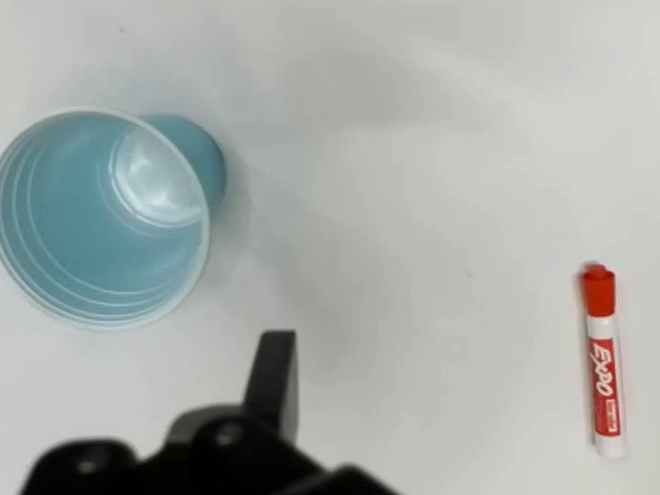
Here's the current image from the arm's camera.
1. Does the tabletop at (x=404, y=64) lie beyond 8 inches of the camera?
Yes.
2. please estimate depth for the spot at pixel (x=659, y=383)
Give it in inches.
17.9 inches.
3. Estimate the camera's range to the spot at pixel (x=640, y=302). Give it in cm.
44.0 centimeters.
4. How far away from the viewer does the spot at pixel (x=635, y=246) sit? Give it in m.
0.430 meters.
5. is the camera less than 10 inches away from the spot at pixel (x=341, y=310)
No.
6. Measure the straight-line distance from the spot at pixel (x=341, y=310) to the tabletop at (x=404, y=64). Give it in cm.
14.5 centimeters.
